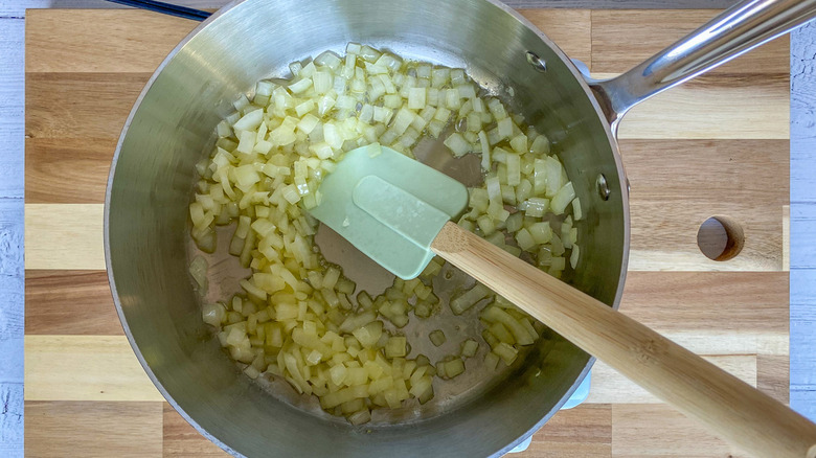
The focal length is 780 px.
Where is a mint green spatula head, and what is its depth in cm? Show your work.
Location: (389, 206)
Edge pixels: (322, 183), (444, 225)
Apparent size = √((444 − 322)² + (225 − 183)²) = 129 px
True size ≈ 6.8 cm
Distance from the camera = focal length × true size / apparent size = 780 × 6.8 / 129 = 41.1 cm
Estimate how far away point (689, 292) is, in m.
0.408
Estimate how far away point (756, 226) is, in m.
0.410
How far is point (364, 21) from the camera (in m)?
0.427
